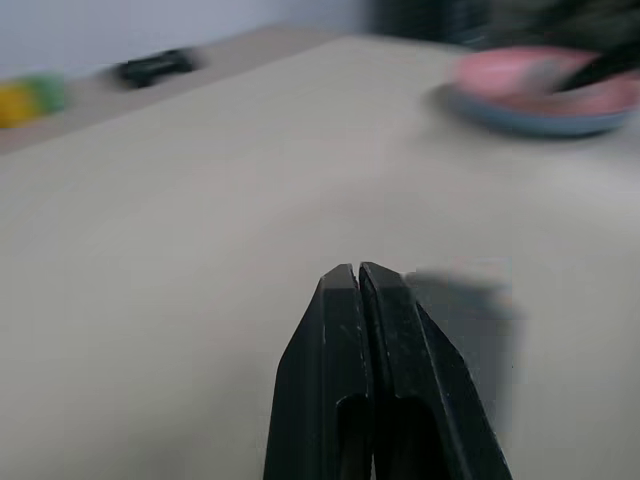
depth reading for the spot at pixel <460, 389>:
6.0cm
the spot at pixel <464, 382> depth estimate:
6.2cm
real distance the spot at pixel <412, 305> to the spot at pixel <390, 329>:
0.9cm
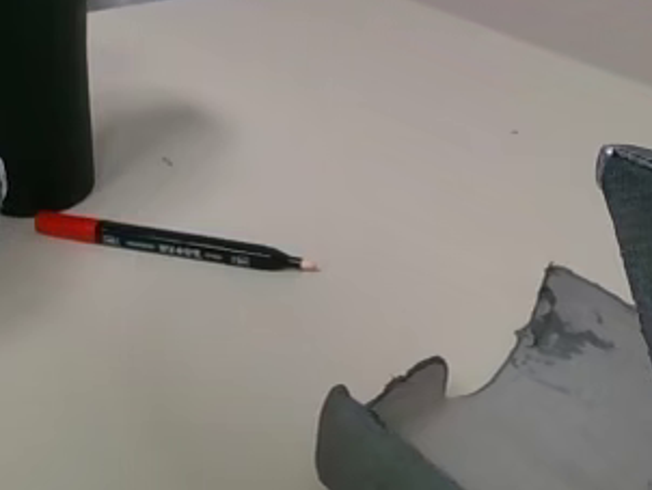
depth reading for the spot at pixel <57, 115>:
39.7cm
the spot at pixel <406, 486> depth estimate:
24.9cm
real distance the spot at pixel <583, 478> to the spot at pixel <83, 195>:
26.9cm
